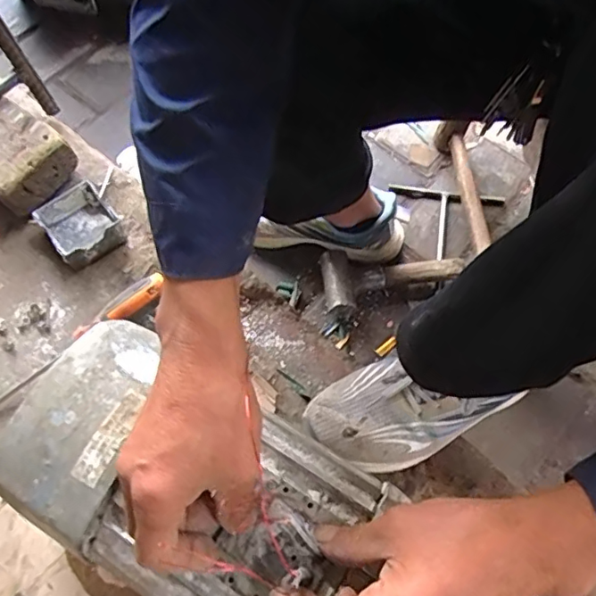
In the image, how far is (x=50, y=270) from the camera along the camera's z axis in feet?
2.06

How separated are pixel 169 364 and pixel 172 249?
64 mm

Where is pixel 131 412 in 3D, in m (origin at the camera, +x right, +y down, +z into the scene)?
(-0.117, 0.080, 0.386)

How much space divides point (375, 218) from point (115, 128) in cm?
53.0

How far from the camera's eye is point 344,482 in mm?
407

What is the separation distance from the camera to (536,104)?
0.50 metres

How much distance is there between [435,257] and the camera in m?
0.82

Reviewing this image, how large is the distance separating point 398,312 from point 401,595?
53.7 centimetres

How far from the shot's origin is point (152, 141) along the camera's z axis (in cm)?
29.0

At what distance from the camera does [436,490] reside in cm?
53.9

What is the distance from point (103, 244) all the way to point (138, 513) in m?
0.39

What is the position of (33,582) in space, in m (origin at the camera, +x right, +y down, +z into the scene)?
(-0.243, 0.261, 0.505)

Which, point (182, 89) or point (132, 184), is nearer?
point (182, 89)

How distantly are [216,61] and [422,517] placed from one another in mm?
273

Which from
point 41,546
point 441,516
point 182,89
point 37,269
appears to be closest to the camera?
point 182,89

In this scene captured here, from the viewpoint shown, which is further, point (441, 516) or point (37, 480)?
point (37, 480)

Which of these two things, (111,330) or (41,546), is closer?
(111,330)

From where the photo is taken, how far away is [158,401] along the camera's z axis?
1.008 feet

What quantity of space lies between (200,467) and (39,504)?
0.518 feet

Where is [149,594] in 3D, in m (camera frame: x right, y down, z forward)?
(-0.102, 0.204, 0.377)

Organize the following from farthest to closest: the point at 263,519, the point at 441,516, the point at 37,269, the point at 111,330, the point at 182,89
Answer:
the point at 37,269 > the point at 111,330 > the point at 263,519 > the point at 441,516 > the point at 182,89

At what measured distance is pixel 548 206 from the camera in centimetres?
24.4

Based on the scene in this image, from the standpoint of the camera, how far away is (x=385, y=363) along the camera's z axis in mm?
538
